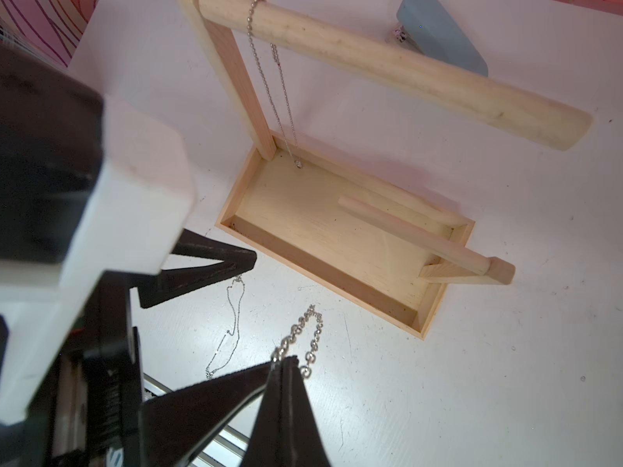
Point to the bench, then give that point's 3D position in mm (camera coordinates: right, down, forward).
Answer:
(492, 364), at (230, 157, 361)

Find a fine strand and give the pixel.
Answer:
(283, 118)

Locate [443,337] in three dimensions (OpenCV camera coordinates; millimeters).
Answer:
(173, 129, 368)

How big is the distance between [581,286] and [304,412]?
1.487 feet

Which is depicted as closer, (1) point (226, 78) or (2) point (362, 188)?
(1) point (226, 78)

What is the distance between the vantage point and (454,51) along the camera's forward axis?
358mm

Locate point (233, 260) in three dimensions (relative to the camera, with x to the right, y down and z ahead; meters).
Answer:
(-0.058, 0.018, 0.185)

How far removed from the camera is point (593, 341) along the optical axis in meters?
0.360

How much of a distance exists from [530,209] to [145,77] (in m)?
0.631

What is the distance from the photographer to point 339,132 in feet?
1.336

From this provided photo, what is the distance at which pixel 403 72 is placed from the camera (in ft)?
0.498

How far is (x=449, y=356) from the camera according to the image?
1.196 ft

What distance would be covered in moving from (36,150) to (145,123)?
0.99 inches

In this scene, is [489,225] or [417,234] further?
[489,225]

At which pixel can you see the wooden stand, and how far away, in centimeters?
(331, 279), 37.9 centimeters

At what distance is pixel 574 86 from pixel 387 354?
43.1 cm

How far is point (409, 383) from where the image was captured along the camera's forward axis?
0.362 m

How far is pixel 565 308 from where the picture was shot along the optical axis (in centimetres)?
36.6

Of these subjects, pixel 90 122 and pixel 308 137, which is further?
pixel 308 137

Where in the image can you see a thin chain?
(233, 336)

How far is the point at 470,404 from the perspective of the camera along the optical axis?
357 mm
